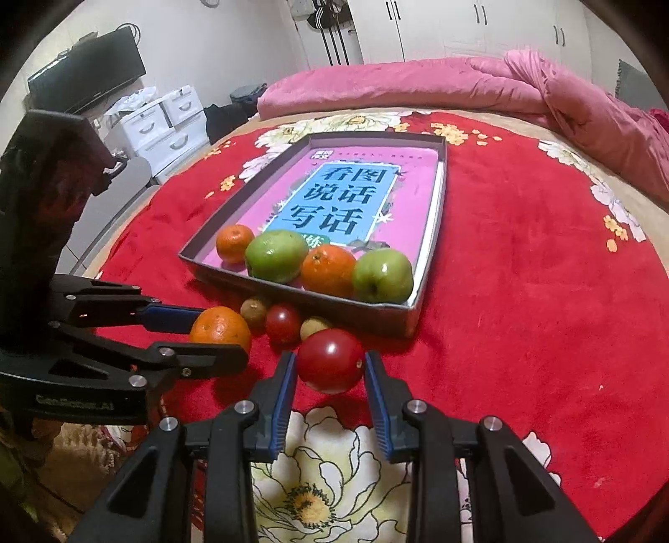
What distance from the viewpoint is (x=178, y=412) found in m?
0.159

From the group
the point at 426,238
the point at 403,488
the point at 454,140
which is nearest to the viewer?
the point at 403,488

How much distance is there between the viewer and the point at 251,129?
68.7cm

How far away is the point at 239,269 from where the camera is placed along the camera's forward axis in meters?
0.235

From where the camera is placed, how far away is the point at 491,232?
20.3 centimetres

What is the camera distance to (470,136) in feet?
1.084

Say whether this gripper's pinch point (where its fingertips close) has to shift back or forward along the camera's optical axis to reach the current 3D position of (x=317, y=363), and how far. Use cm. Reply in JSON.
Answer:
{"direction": "back", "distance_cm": 2.0}

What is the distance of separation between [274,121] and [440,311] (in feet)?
2.627

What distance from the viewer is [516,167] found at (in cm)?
25.6

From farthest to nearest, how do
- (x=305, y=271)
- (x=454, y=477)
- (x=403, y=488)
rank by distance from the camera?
1. (x=305, y=271)
2. (x=403, y=488)
3. (x=454, y=477)

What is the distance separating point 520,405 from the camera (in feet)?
0.364

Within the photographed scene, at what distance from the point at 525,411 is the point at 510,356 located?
3.8 centimetres

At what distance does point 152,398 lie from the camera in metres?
0.074

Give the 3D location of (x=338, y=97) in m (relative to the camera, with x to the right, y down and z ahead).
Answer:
(0.019, -0.570, 0.593)

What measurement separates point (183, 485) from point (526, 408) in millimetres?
171

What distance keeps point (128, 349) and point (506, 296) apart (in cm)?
23.3

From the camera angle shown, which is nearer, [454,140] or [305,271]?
[305,271]

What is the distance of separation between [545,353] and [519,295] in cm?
5.2

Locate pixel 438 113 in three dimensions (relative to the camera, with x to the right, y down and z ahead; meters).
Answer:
(0.214, -0.358, 0.388)

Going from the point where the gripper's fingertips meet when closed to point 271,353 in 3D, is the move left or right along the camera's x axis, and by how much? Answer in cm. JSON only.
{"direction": "left", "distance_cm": 4.5}

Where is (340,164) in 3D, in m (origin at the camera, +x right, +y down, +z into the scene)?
(0.013, -0.184, 0.337)

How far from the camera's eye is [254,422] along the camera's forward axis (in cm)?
7.4

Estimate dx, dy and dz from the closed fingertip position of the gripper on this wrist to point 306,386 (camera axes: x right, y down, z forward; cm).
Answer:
(-1.8, 2.6, 3.1)

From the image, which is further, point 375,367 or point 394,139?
point 394,139

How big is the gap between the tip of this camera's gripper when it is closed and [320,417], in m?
0.044

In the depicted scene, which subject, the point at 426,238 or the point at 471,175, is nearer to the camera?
the point at 426,238

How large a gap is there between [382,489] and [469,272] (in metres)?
0.164
